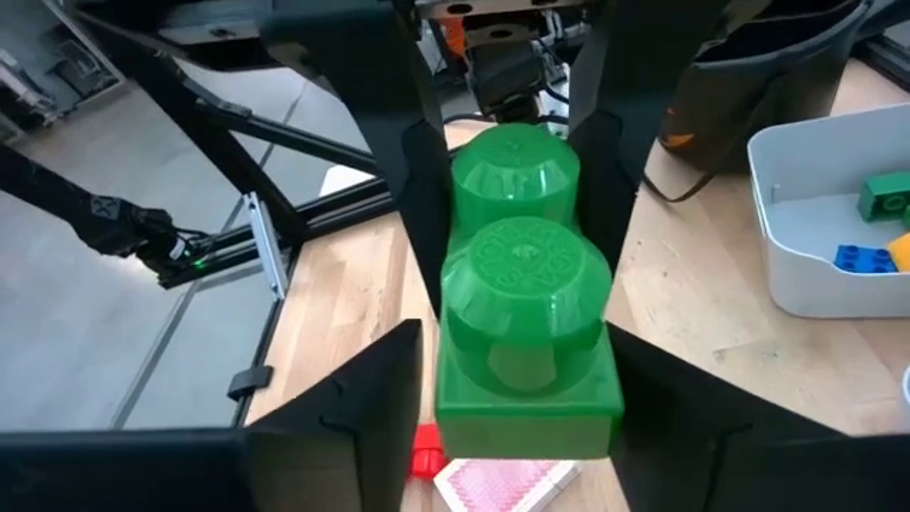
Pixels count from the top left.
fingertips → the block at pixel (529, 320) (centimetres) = 4
